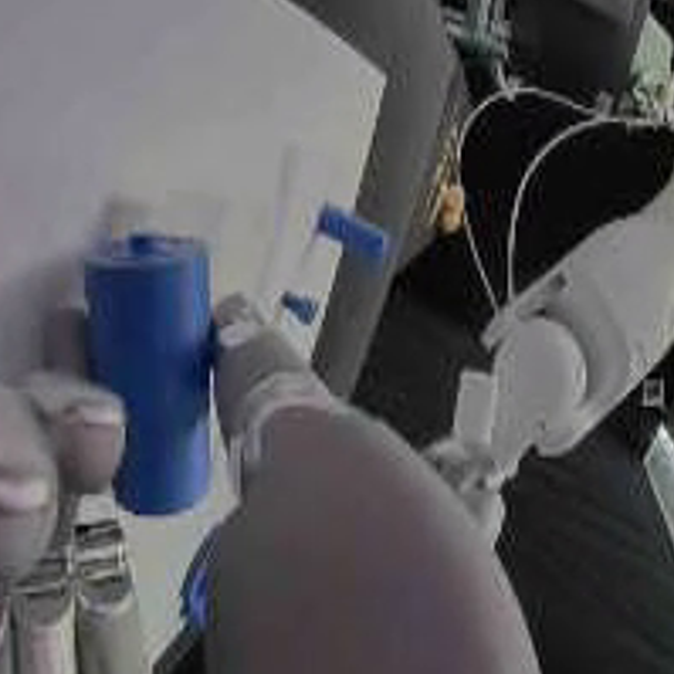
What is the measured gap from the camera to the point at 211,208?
0.176m

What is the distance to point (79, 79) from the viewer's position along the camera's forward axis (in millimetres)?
100

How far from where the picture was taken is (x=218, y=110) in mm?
161

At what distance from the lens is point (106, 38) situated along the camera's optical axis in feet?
0.343

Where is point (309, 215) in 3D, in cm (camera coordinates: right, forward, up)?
(-1.4, 27.9, 5.8)

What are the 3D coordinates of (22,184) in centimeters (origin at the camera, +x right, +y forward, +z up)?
(-7.2, 9.2, 3.4)

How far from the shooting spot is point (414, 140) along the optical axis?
548 mm

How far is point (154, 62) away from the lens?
124mm

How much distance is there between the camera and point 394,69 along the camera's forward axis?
1.238ft

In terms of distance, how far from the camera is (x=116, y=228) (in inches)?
5.10

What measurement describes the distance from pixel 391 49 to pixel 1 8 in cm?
32.3

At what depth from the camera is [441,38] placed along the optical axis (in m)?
0.535

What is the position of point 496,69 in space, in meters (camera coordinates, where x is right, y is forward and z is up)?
(0.440, 1.157, 0.548)

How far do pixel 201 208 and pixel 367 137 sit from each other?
21.5 cm
